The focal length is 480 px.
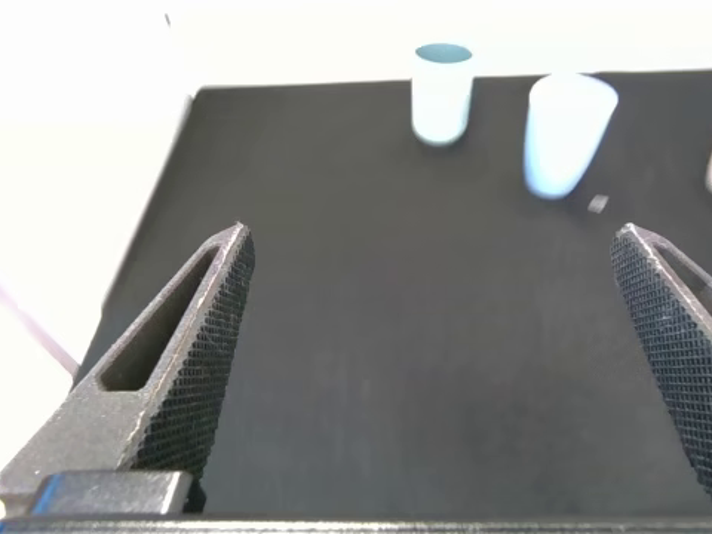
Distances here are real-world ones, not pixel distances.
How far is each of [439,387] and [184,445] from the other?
29.9 centimetres

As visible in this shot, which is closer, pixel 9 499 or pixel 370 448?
pixel 9 499

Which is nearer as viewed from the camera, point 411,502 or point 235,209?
point 411,502

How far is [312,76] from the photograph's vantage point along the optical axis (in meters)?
0.699

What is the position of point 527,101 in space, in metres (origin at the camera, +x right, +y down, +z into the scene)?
(0.232, -0.224, 0.631)

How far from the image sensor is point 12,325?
44.0 cm

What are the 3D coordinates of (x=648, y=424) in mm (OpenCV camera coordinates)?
(211, 114, 329)

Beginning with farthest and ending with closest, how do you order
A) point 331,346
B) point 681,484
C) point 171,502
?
point 331,346 > point 681,484 > point 171,502

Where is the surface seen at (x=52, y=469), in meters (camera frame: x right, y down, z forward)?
(-0.042, 0.028, 0.068)

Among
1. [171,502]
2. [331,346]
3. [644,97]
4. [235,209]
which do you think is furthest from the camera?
[644,97]

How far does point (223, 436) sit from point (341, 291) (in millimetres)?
154

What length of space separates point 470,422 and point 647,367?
150 millimetres

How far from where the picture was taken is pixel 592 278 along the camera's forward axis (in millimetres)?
422

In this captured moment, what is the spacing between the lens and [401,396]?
361mm

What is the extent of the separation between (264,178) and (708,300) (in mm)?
511

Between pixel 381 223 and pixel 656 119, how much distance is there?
0.401 metres

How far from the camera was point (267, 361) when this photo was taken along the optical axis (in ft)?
1.282

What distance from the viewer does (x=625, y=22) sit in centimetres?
64.4

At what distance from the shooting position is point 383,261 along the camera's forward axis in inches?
17.90

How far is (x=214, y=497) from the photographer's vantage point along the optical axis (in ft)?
1.066

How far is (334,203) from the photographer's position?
52.0 centimetres

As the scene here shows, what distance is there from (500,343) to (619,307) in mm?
113
